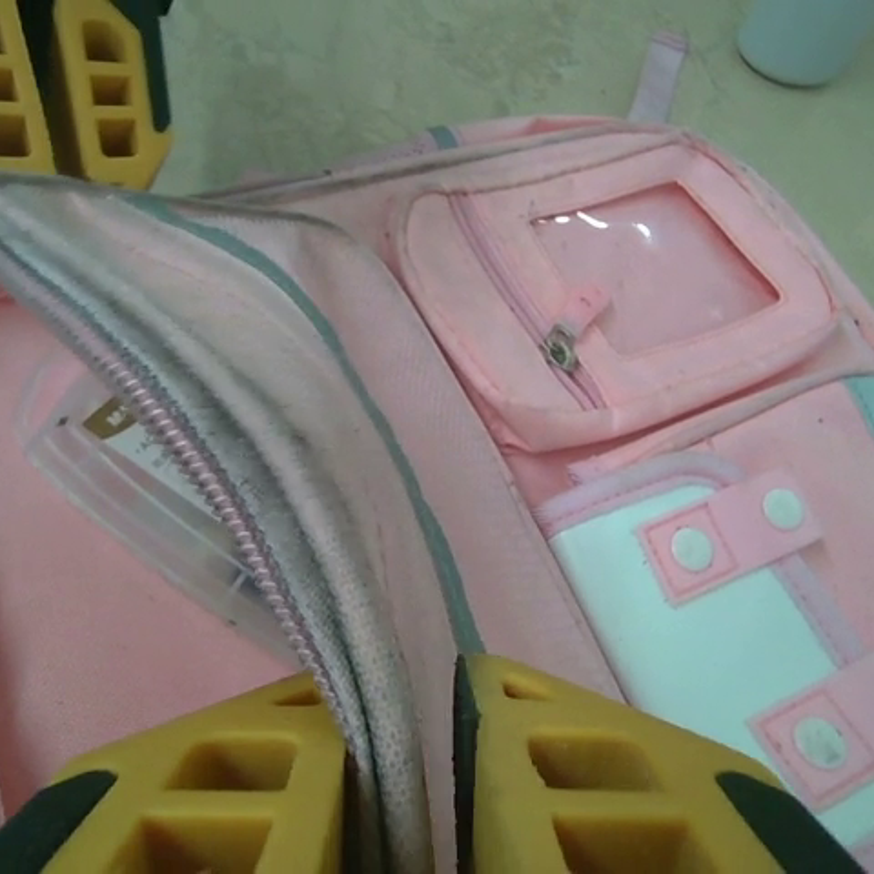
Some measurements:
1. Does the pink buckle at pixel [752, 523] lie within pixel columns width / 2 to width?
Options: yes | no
yes
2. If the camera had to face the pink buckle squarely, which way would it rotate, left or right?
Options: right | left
right
